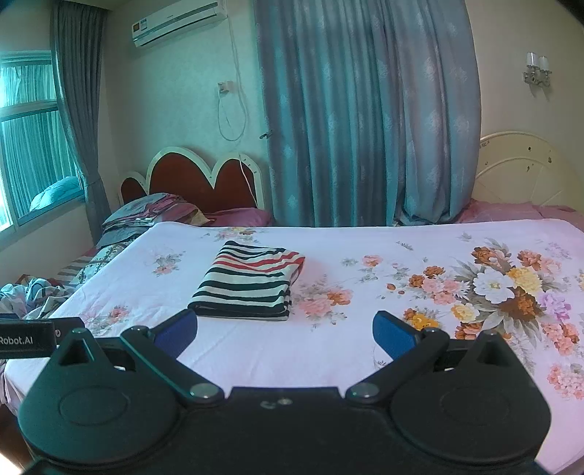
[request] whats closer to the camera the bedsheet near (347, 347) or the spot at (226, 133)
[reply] The bedsheet near (347, 347)
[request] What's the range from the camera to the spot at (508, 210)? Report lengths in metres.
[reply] Approximately 1.47 meters
